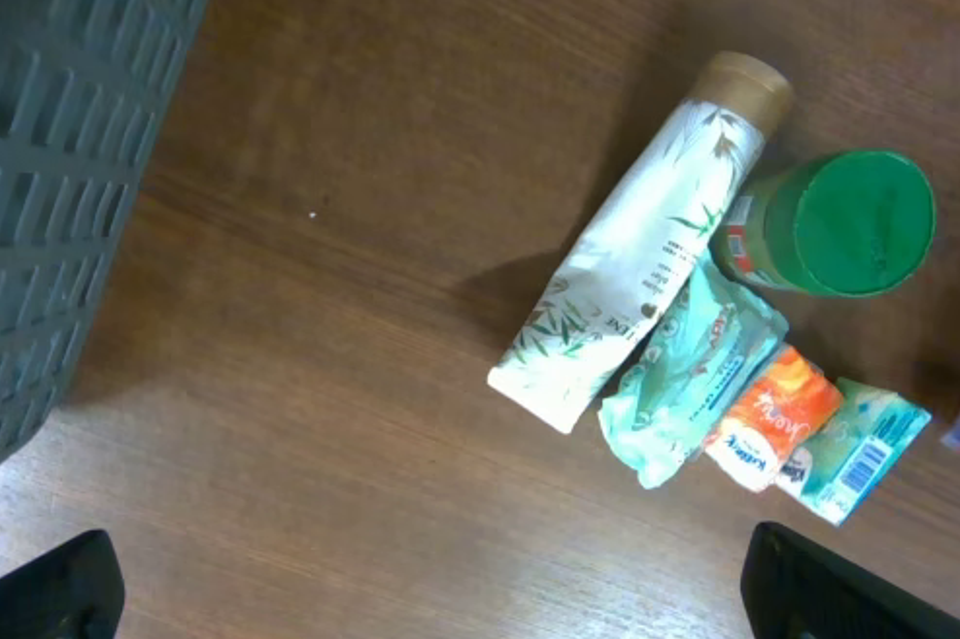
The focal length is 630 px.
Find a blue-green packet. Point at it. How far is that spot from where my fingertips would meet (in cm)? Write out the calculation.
Where the fingertips would meet: at (430, 562), depth ≈ 9.5 cm
Blue-green packet: at (718, 335), depth ≈ 32.9 cm
Ahead = object depth - fingertip depth = 32.9 - 9.5 = 23.4 cm
Right of the fingertips ≈ 14.8 cm
Down from the fingertips ≈ -3.6 cm
Total distance = √(ahead² + right² + down²) = √(23.4² + 14.8² + (-3.6)²) = 27.9 cm
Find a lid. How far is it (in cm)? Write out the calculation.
Position in the image: (865, 220)
Edge pixels: (863, 152), (863, 294)
Span in pixels = 294 - 152 = 142 px
Real span ≈ 6.3 cm
Depth = focal length × real span / span in pixels = 630 × 6.3 / 142 = 28.0 cm
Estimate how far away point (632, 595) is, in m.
0.397
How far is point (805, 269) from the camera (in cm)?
28.3
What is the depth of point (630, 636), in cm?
40.1
